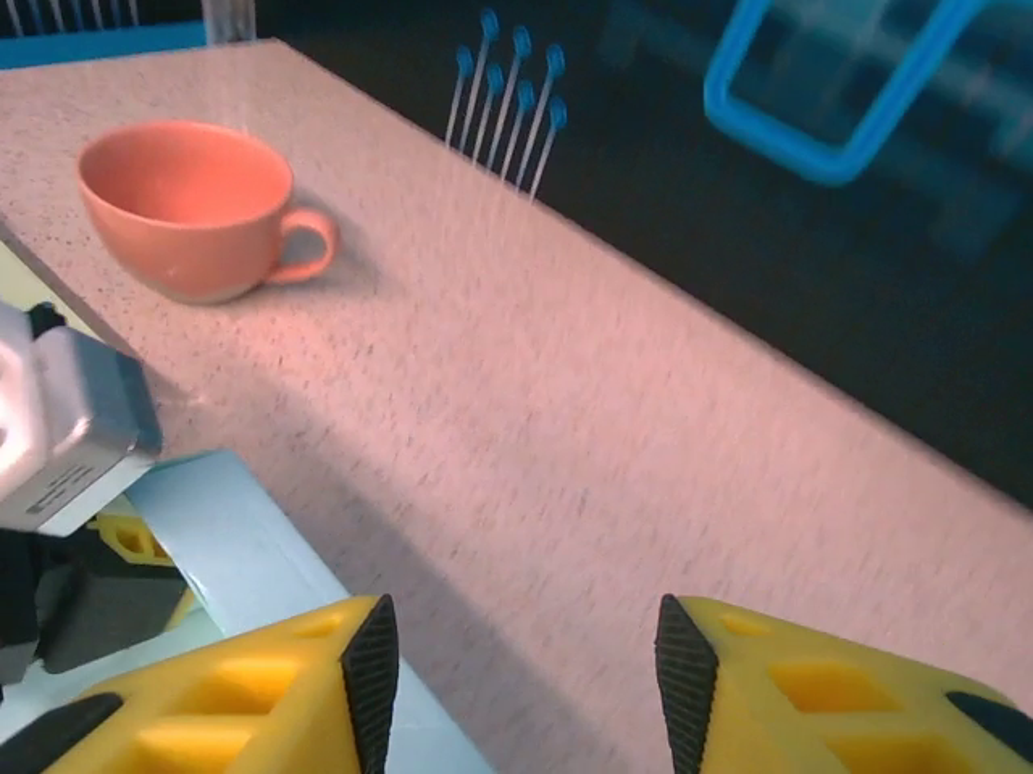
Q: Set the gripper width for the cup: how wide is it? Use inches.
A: roughly 4.4 in
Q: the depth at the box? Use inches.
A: roughly 7.8 in
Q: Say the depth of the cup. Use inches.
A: roughly 16.7 in
